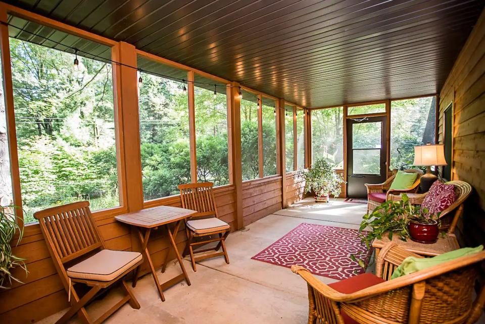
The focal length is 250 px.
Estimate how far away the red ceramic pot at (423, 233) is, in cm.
180.8
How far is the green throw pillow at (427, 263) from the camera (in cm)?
105.1
